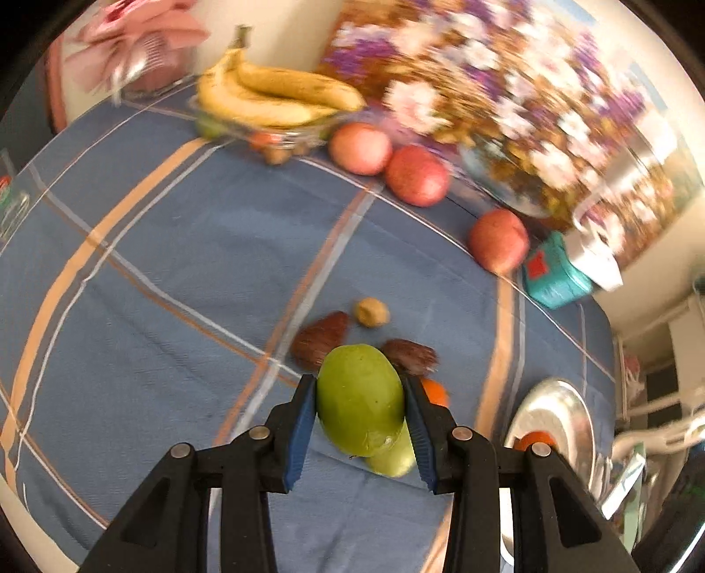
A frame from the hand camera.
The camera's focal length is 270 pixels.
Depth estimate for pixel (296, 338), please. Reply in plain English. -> The camera is 181 millimetres from pixel (296, 338).
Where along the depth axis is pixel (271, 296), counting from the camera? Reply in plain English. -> 206 millimetres, roughly.
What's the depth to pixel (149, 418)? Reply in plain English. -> 138 millimetres, roughly.
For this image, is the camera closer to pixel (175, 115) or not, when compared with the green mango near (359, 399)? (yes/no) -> No.
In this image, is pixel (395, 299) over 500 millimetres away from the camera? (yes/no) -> No.
